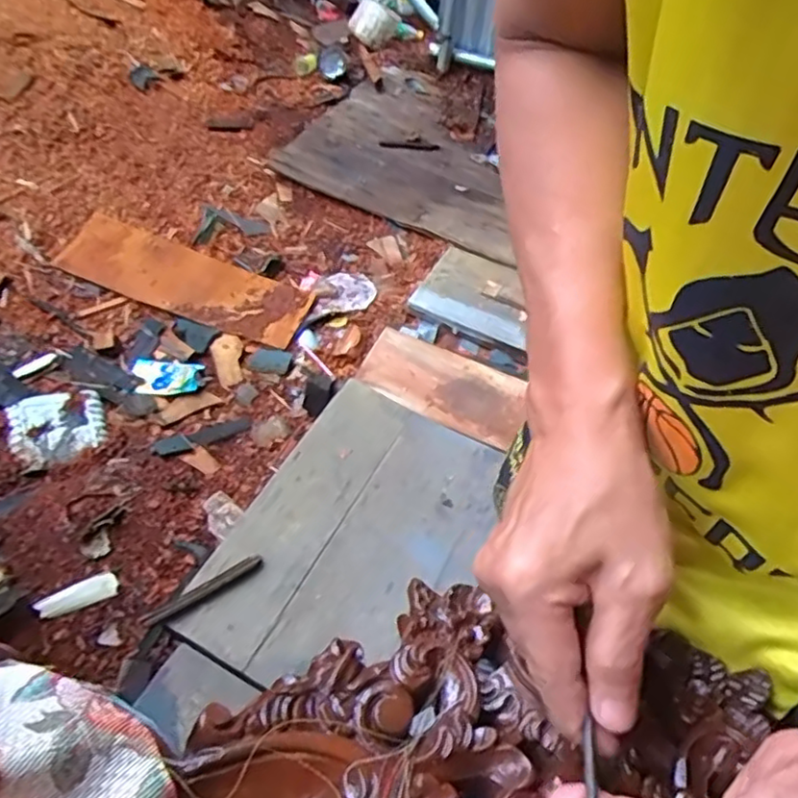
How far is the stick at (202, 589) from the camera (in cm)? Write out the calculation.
Edges: (144, 625), (262, 558)
Actual span ≈ 22.5 cm
Apparent span = sqrt((262 - 144)^2 + (625 - 558)^2) = 136 px
Focal length ≈ 640 px
Depth = focal length * actual span / apparent span = 640 * 22.5 / 136 = 105.9 cm
